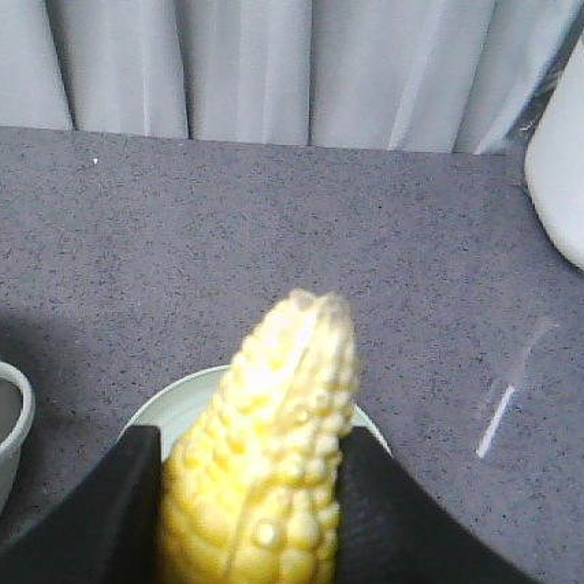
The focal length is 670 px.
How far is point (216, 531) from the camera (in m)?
0.10
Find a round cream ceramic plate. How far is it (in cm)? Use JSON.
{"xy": [173, 409], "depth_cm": 50.1}
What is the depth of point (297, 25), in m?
0.63
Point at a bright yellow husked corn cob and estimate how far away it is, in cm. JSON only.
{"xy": [245, 547], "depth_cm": 10.1}
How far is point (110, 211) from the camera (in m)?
0.66
